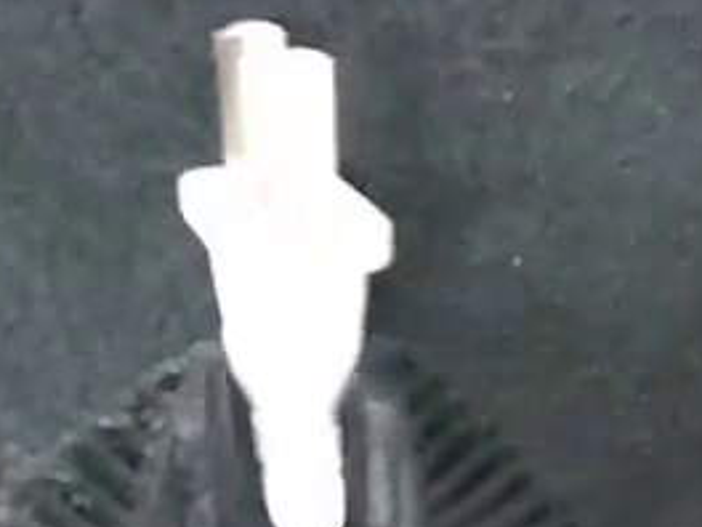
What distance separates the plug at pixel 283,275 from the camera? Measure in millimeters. 113mm
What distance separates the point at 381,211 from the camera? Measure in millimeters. 124mm
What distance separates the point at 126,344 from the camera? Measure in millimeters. 127mm
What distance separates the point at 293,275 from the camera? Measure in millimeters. 113mm
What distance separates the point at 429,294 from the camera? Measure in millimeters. 127mm
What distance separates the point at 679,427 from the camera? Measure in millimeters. 133mm
